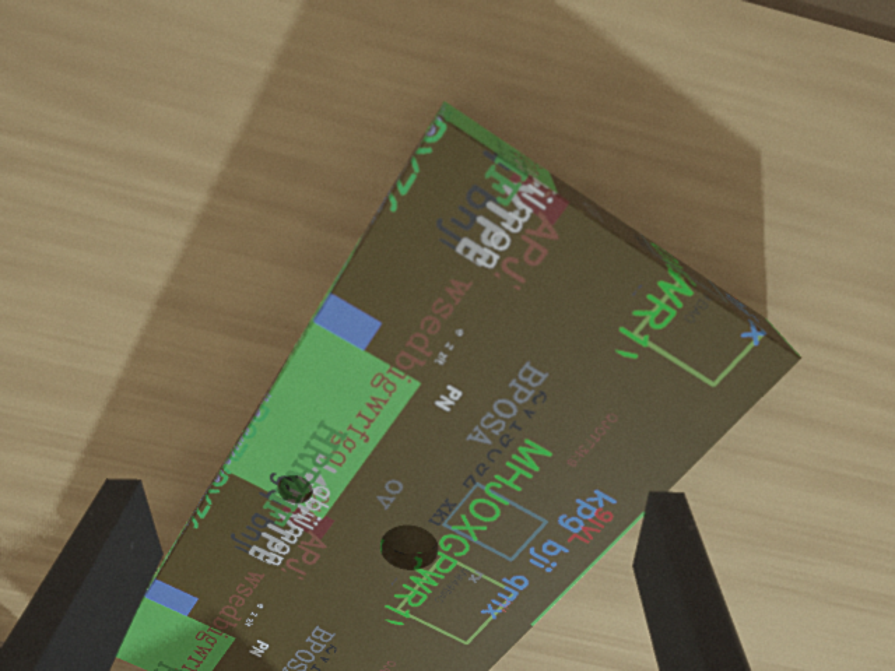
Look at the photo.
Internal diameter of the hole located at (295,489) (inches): 0.3
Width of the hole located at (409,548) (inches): 0.6
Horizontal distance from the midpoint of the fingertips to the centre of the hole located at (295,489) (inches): 1.4
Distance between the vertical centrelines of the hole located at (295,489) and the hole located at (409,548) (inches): 1.3
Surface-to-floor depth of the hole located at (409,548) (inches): 0.2
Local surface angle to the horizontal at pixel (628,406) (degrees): 0
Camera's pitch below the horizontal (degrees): 64
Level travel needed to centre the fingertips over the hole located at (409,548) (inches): 1.5
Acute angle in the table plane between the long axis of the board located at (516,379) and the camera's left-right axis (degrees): 57
